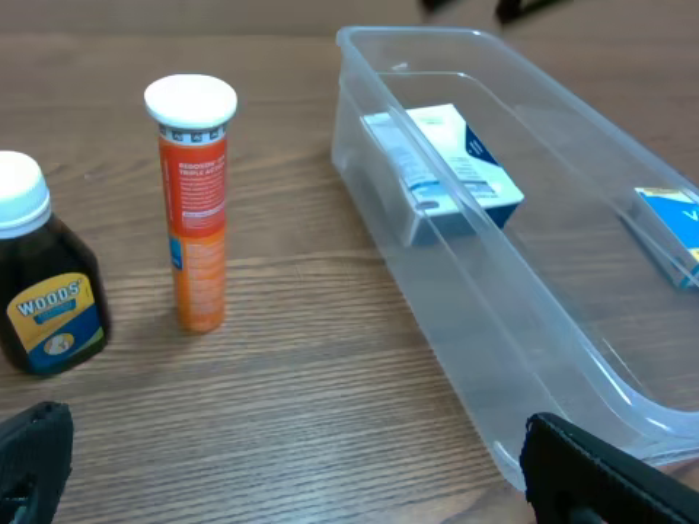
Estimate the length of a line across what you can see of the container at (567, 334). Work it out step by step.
True size ≈ 15.9 cm
Edges: (412, 309), (674, 170)
Size in the image = √((674 − 412)² + (309 − 170)²) = 297 px
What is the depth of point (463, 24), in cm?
62.4
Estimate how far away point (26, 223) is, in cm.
17.6
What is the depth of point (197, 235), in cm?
20.8
